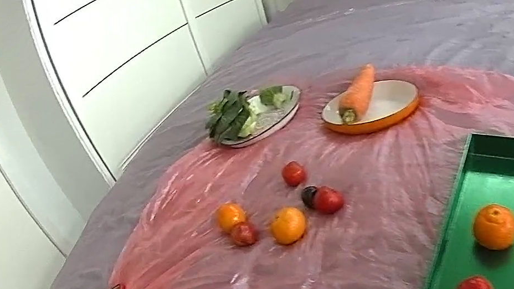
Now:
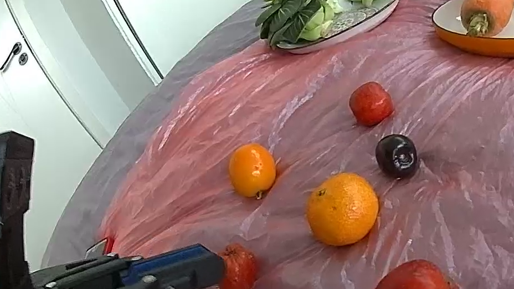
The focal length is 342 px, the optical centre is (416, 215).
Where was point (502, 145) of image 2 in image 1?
[362, 181]
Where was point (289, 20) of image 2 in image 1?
[230, 124]
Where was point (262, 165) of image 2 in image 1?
[238, 214]
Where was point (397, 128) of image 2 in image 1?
[310, 183]
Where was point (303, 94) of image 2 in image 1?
[251, 173]
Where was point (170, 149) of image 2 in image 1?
[161, 217]
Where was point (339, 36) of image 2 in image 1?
[265, 133]
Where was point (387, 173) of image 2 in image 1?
[308, 206]
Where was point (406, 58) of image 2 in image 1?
[309, 144]
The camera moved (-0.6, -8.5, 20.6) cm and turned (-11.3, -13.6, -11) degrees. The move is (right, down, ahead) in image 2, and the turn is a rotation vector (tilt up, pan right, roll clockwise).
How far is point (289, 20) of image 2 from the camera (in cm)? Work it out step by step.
Same point in image 1: (230, 124)
Lens distortion: too large to triangulate
Depth ≈ 35.5 cm
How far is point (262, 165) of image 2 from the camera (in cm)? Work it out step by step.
Same point in image 1: (238, 214)
Lens distortion: too large to triangulate
Depth ≈ 23.9 cm
